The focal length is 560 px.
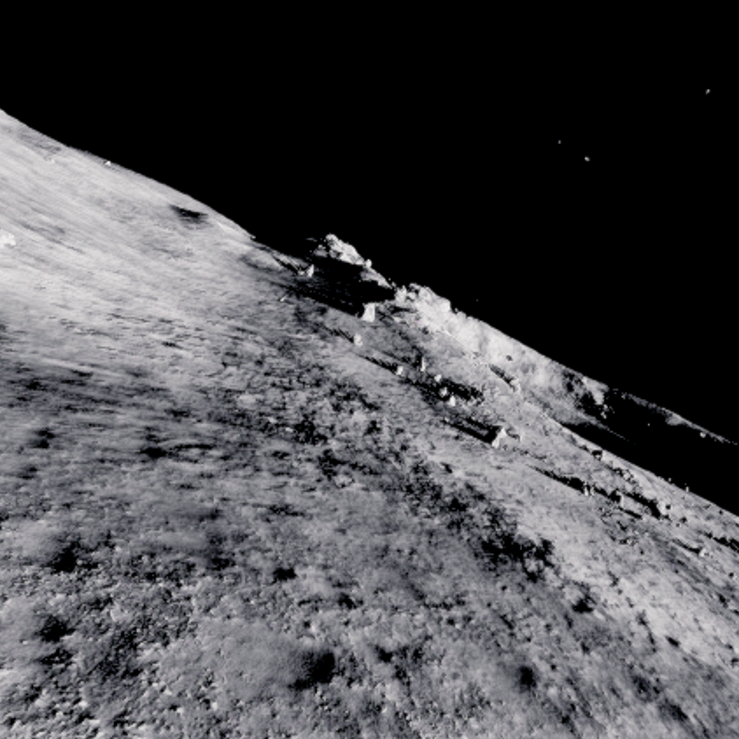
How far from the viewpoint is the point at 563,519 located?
96.0ft

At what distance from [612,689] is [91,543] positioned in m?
9.35

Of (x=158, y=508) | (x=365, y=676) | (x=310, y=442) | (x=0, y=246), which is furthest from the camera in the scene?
(x=0, y=246)

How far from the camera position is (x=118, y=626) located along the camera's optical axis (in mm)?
5648

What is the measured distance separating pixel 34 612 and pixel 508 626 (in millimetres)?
8583

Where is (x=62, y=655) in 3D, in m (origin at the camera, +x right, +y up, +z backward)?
(-2.61, -2.45, -4.88)

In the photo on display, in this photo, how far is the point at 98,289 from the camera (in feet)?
104

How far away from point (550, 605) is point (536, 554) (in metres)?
5.64

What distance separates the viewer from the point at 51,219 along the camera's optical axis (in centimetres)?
4513

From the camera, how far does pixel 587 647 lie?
39.6 ft

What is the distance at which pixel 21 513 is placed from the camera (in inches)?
277

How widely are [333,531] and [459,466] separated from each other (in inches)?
778

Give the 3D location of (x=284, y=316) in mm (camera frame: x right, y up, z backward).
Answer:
(-9776, 6139, -65512)

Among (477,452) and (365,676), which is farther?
(477,452)

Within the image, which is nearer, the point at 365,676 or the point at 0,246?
the point at 365,676

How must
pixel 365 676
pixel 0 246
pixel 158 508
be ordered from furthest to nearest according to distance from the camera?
1. pixel 0 246
2. pixel 158 508
3. pixel 365 676

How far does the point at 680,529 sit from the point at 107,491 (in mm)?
52104

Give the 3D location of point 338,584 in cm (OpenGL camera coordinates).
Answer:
(-49, -354, -927)

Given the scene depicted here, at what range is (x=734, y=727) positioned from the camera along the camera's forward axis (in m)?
11.4

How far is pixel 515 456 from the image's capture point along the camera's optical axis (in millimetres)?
44581

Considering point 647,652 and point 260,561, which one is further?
point 647,652

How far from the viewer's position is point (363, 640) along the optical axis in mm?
7690

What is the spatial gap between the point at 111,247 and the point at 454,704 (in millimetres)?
51520
